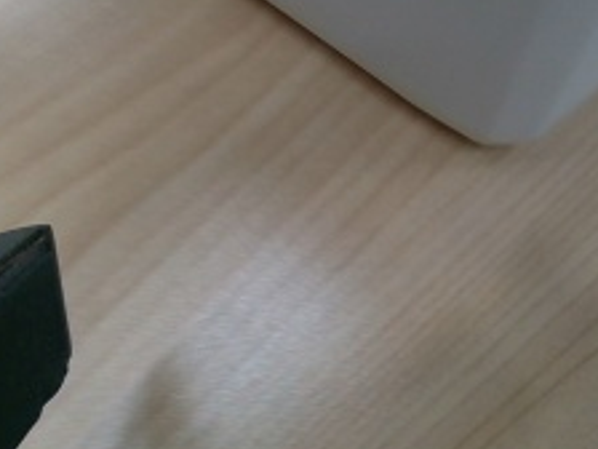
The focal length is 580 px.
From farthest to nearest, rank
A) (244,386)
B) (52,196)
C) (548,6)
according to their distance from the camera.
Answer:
(52,196), (244,386), (548,6)

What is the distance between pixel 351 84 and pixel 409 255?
5.0 centimetres

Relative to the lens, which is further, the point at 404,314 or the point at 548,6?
the point at 404,314

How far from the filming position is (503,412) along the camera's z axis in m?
0.12

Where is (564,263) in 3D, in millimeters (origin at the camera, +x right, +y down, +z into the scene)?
(60, 9, 128)

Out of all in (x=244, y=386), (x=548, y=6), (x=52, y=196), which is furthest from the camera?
(x=52, y=196)

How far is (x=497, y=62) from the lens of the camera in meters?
0.12

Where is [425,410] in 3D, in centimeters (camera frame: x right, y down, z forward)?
(2.6, 3.8, 11.6)

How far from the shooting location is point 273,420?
117 millimetres

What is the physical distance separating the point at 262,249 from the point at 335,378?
3.4cm

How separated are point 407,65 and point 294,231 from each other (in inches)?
1.82

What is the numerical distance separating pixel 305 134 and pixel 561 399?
0.277 feet

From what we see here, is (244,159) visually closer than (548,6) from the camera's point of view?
No

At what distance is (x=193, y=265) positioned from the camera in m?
0.13

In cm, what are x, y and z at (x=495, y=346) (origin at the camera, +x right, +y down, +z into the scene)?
(4.2, 2.6, 12.1)

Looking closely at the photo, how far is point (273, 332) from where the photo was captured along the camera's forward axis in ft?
0.41

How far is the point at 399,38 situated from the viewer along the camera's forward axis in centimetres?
13.1

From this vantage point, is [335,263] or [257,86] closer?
[335,263]

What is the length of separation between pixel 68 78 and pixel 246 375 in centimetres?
9.6

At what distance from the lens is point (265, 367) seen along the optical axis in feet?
0.40

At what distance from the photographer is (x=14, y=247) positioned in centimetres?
7.6

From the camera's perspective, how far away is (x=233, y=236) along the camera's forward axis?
13.6 cm

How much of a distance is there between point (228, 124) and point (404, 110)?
1.78 inches
